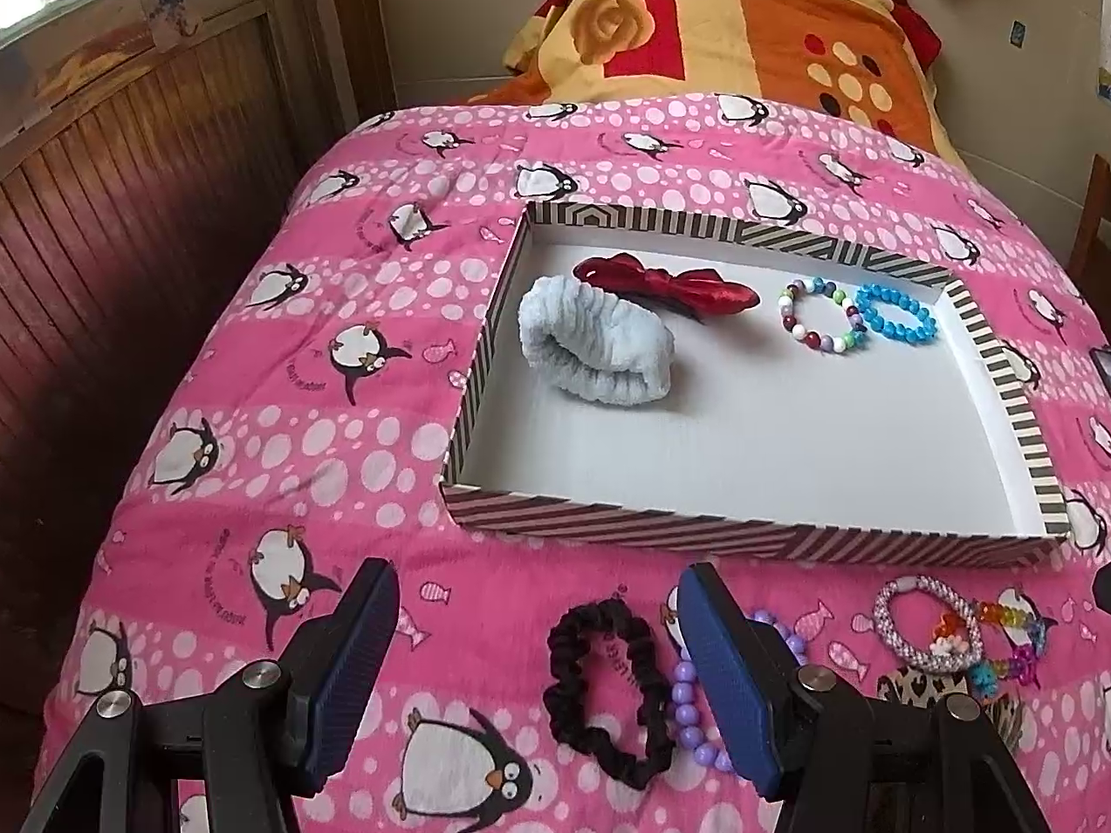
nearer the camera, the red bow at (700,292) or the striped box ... striped box
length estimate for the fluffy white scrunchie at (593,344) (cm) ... 8.0
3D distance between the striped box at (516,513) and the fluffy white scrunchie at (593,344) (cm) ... 9.5
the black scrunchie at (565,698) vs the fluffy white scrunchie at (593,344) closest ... black scrunchie
